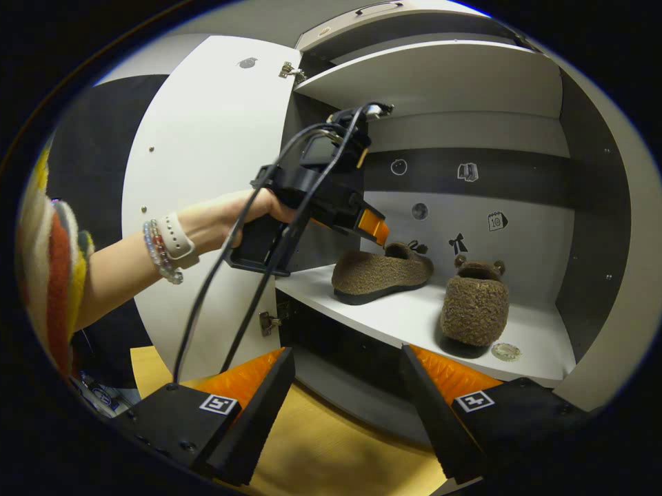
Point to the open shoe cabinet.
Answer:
(598, 275)

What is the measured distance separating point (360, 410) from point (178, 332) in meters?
0.34

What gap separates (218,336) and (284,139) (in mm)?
425

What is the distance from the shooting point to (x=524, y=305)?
26.0 cm

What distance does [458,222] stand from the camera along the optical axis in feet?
1.29

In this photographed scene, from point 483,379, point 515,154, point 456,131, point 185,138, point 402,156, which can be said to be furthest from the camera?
point 402,156

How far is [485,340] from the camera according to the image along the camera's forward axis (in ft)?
0.48

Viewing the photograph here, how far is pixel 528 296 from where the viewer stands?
290 mm

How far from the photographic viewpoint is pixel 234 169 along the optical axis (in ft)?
1.01

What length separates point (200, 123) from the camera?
245 mm

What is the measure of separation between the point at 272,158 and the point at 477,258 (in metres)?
0.45

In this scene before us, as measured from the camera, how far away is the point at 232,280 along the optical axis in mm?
338

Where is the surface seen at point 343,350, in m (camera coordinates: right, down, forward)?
(0.024, 0.262, 0.447)

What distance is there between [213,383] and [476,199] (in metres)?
0.49

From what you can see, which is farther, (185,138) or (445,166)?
(445,166)

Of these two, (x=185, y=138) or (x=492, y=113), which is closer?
(x=185, y=138)

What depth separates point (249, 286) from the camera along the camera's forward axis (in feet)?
1.19

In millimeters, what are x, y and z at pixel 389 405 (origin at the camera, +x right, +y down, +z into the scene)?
(95, 304, 272)

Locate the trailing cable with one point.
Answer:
(213,269)
